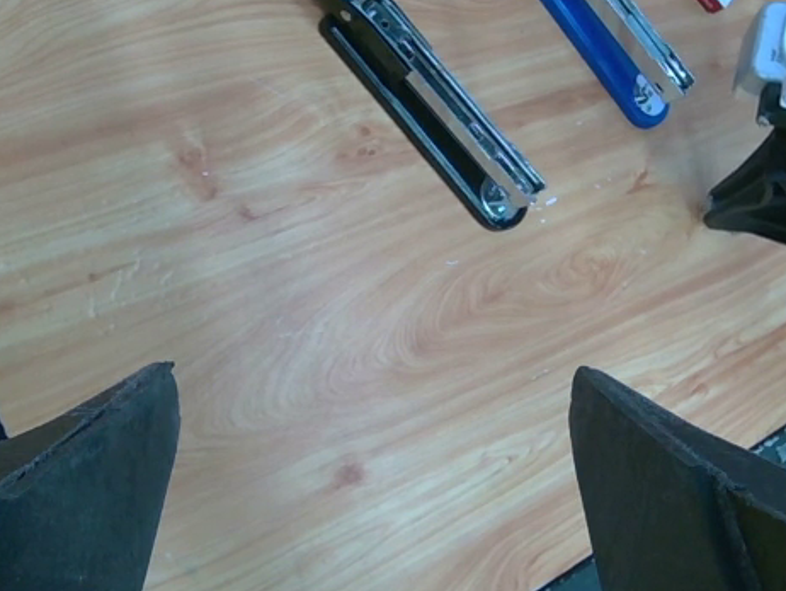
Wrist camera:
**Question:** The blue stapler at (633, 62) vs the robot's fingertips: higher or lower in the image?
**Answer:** higher

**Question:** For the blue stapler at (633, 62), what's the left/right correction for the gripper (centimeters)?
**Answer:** 15.4 cm right

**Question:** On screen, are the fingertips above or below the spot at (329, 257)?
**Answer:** below

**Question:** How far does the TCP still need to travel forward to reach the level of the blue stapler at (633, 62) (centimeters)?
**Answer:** 30.8 cm

